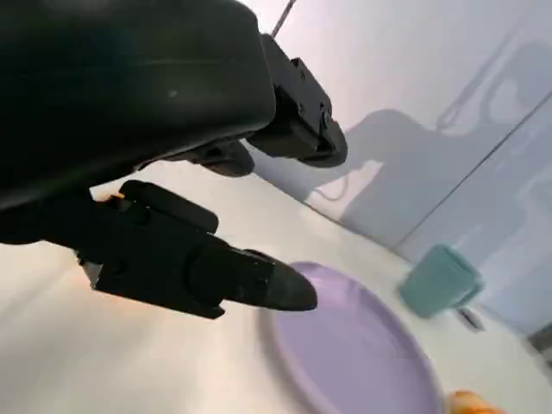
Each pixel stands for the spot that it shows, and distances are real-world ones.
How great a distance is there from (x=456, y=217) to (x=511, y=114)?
7.45 inches

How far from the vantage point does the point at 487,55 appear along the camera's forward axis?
479mm

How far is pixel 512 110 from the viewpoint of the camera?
509 mm

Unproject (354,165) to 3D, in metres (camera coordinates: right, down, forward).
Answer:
(0.128, -0.075, 0.588)

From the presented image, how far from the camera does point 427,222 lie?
0.616m

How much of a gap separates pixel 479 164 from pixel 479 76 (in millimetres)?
140

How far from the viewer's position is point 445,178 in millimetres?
572

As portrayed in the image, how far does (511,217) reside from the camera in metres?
0.591

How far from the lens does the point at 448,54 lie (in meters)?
0.485

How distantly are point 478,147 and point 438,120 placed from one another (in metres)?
0.081

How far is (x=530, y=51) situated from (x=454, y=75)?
3.95 inches

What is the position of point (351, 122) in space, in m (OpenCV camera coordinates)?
(0.115, -0.141, 0.553)

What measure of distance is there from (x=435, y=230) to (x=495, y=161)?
153mm

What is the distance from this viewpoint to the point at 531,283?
654 mm

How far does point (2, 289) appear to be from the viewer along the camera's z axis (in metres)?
0.206

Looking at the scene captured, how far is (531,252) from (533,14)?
40.3 centimetres

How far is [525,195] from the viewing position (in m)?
0.571

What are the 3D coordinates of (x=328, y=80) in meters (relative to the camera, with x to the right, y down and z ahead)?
(0.074, -0.200, 0.528)
